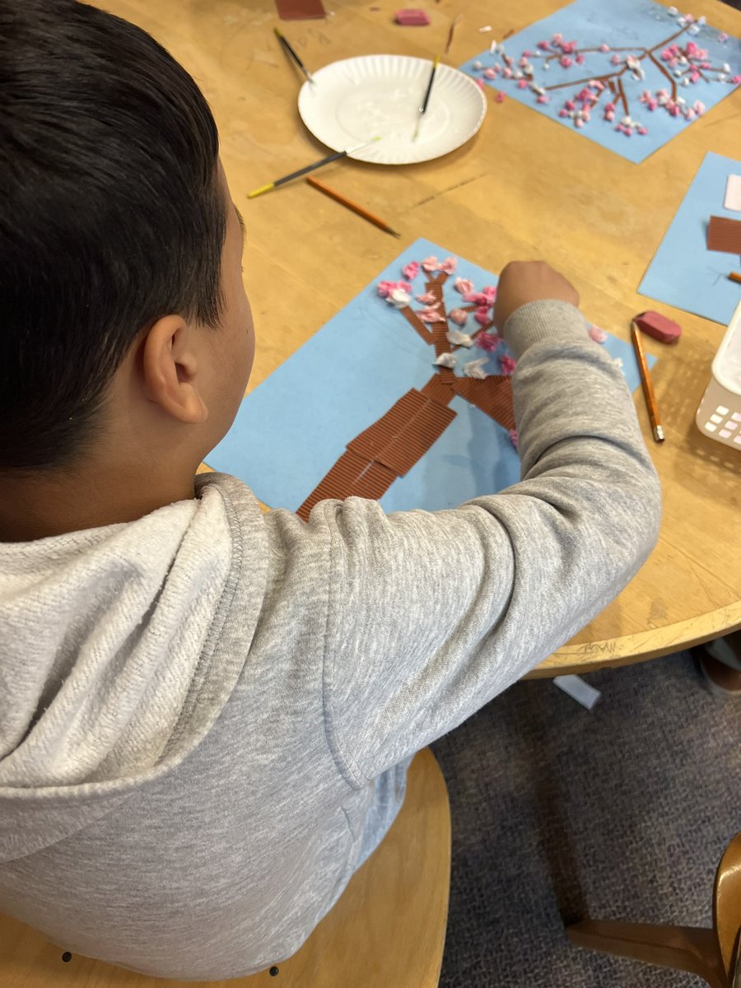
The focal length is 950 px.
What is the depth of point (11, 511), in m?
0.615
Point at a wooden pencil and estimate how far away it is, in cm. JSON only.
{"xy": [647, 384], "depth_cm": 90.2}
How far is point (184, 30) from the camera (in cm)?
119.0
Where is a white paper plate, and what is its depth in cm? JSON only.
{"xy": [391, 109], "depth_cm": 112.7}
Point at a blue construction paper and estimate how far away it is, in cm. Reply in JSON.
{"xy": [361, 397], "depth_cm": 91.3}
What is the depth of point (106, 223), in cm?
53.3
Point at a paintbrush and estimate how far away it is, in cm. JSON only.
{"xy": [309, 168], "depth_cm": 106.6}
